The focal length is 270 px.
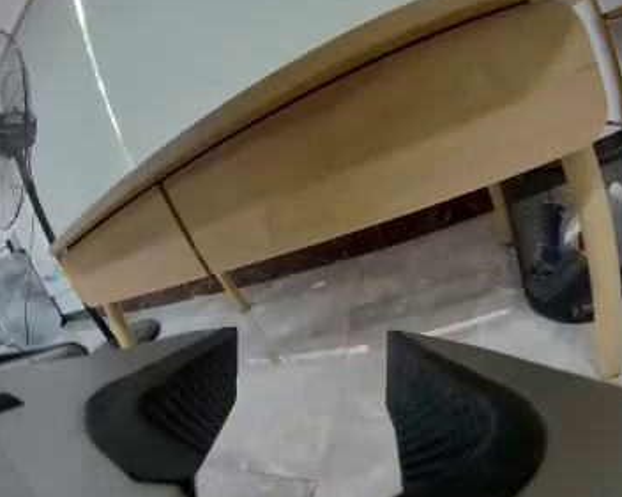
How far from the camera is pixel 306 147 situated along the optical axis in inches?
7.86

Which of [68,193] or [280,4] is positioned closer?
[280,4]

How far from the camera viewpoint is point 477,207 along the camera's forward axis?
74.4cm

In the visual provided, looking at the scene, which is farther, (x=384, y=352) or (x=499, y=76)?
(x=384, y=352)

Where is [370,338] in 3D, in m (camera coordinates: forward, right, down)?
(0.555, 0.123, 0.192)

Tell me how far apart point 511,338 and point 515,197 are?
9.19 inches

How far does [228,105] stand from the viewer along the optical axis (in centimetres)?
16.8

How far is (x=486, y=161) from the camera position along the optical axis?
17.0 centimetres

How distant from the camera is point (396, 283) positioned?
684mm

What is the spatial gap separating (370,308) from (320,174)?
50.5 centimetres

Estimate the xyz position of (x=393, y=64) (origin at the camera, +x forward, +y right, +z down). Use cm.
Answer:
(15.3, 5.8, -12.6)

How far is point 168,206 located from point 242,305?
0.696 meters

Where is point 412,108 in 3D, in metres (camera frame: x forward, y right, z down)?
(0.166, 0.073, -0.097)

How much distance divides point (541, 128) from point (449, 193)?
87 millimetres

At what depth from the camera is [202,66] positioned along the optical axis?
0.926 meters

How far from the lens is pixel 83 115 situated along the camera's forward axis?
1198mm

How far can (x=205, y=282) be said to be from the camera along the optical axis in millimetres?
1174

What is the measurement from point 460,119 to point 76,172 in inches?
83.93

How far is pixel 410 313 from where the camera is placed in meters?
0.563

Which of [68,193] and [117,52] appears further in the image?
[68,193]

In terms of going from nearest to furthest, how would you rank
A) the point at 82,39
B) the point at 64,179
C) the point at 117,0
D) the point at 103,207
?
the point at 103,207 < the point at 117,0 < the point at 82,39 < the point at 64,179

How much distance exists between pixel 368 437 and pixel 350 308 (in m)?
0.341

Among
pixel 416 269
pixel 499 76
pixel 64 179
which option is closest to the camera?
pixel 499 76
